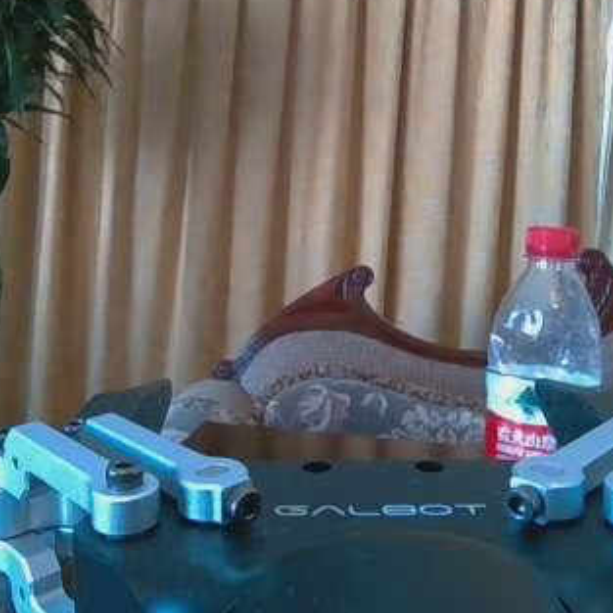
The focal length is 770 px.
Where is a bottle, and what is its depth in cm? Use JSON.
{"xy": [545, 328], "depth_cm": 45.0}
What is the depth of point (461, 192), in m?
2.422
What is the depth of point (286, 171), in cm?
249.5
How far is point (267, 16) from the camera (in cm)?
248.5
